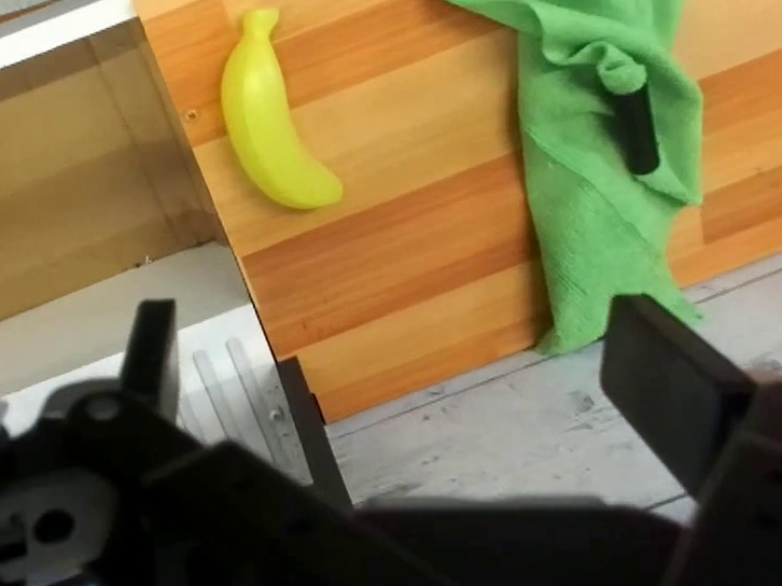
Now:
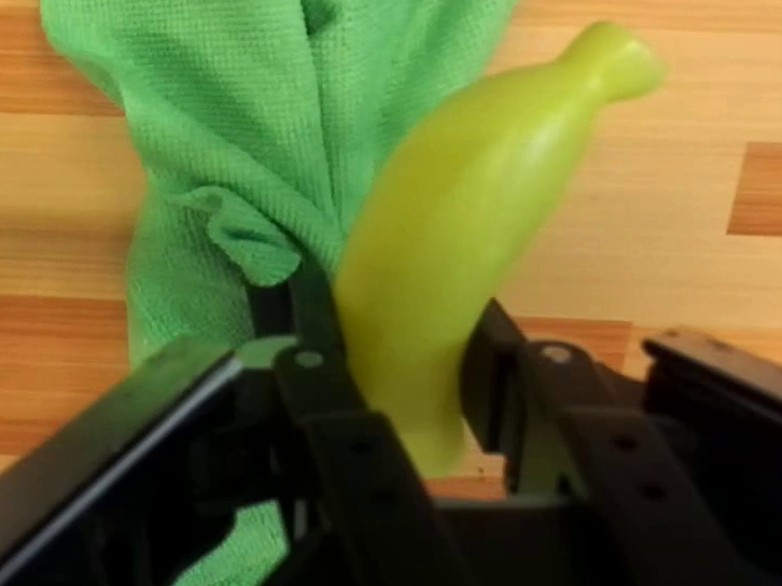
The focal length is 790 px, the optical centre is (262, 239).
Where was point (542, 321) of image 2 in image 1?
[770, 54]
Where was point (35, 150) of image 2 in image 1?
[433, 79]
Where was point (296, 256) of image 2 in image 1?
[642, 67]
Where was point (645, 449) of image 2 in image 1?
on the gripper
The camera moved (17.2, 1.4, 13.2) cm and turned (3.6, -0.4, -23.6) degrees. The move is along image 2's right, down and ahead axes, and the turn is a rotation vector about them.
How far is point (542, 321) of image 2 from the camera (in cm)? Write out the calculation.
In image 1: (770, 54)
Lens distortion: small
With the camera's turn undone = (770, 54) rotated by (-3.6, 0.4, 23.6) degrees = (797, 322)
Disparity in x = 797 − 542 = 255 px
Pixels from centre = 797 − 262 = 535 px
Depth = (focal length × move right − pixels from centre × move ahead) ÷ disparity = (790 × 17.2 − 535 × 13.2) ÷ 255 = (13588 − 7062) ÷ 255 = 6526 ÷ 255 = 25.6 cm
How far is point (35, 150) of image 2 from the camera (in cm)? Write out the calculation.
In image 1: (433, 79)
Lens distortion: small
With the camera's turn undone = (433, 79) rotated by (-3.6, 0.4, 23.6) degrees = (477, 211)
Disparity in x = 477 − 35 = 442 px
Pixels from centre = 477 − 262 = 215 px
Depth = (focal length × move right − pixels from centre × move ahead) ÷ disparity = (790 × 17.2 − 215 × 13.2) ÷ 442 = (13588 − 2838) ÷ 442 = 10750 ÷ 442 = 24.3 cm
